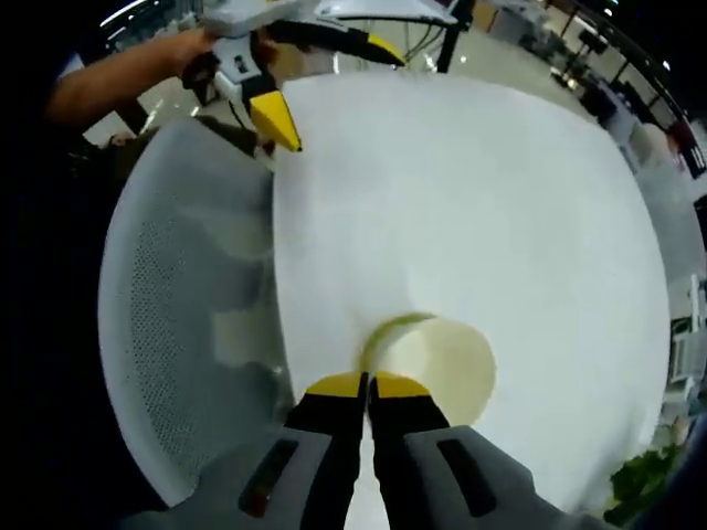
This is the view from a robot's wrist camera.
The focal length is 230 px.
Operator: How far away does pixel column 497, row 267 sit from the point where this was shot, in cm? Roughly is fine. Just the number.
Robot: 26
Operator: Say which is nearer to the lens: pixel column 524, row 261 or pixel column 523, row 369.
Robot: pixel column 523, row 369
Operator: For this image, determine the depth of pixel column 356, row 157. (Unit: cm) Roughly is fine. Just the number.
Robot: 29
